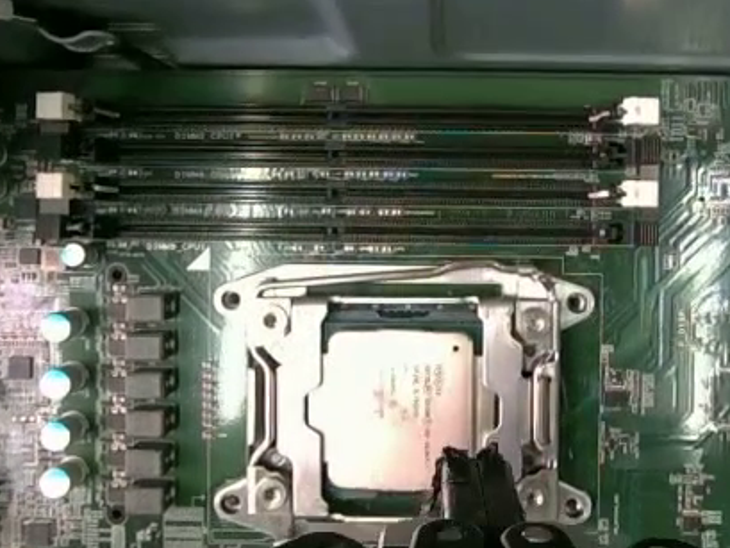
Looking at this photo, what's the depth of pixel column 2, row 83? A rough figure will do. -> 0.20 m
What's the distance to the point near column 277, row 413 from the camera position? A rough figure will do. -> 0.19 m
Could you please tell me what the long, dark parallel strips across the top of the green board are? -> They are memory slots on the circuit board.
Depth of the cpu near column 407, row 406 from the viewer? A rough figure will do. -> 0.19 m
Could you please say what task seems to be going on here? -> The gripper seems to be working on a computer motherboard, around the processor and its socket.
Check: pixel column 561, row 95 nearer than 0.3 m to camera? Write 1 for yes and 0 for no. -> 1
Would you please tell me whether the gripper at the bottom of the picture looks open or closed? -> The gripper looks closed or nearly closed, as its dark fingertips are right beside each other.
